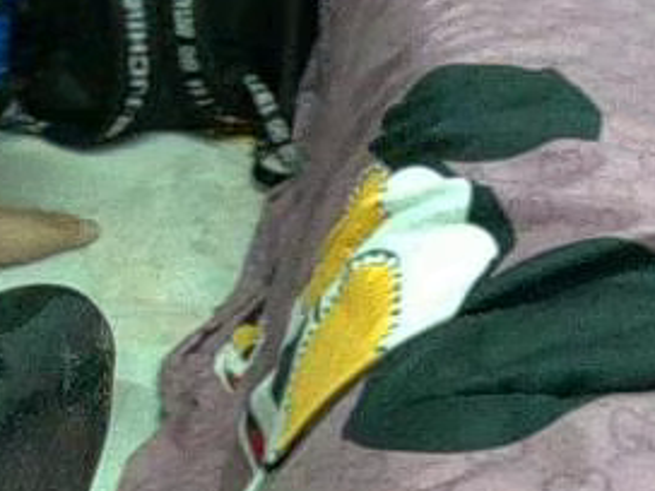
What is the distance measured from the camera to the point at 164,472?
2.400ft

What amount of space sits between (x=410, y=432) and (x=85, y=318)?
172 mm

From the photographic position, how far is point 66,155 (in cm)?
115.7

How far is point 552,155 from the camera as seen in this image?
35.7 cm

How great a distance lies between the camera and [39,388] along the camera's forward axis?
0.08 meters

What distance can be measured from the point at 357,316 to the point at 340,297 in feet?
0.09

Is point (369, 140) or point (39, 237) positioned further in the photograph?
point (39, 237)

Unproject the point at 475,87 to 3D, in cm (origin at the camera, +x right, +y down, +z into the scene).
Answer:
(6.4, -6.7, 42.3)

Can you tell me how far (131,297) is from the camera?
0.95 meters

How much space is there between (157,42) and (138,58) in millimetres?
29

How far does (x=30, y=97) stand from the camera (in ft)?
3.84

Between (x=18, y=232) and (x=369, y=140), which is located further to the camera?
(x=18, y=232)

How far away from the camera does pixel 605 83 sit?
1.389 ft

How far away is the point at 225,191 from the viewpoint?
111.9cm

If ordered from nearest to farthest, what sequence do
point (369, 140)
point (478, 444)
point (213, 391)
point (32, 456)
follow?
point (32, 456) → point (478, 444) → point (369, 140) → point (213, 391)

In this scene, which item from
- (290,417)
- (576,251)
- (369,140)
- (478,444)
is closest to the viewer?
(478,444)

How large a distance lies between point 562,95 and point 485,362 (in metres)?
0.17

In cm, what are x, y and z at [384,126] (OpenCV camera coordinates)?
(2.6, -5.4, 45.2)

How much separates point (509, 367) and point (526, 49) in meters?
0.23

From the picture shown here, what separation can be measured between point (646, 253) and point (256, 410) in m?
0.20

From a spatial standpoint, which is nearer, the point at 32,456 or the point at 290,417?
the point at 32,456

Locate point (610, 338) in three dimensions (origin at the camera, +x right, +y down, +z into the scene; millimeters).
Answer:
(77, 25, 263)

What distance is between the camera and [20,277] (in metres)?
0.96
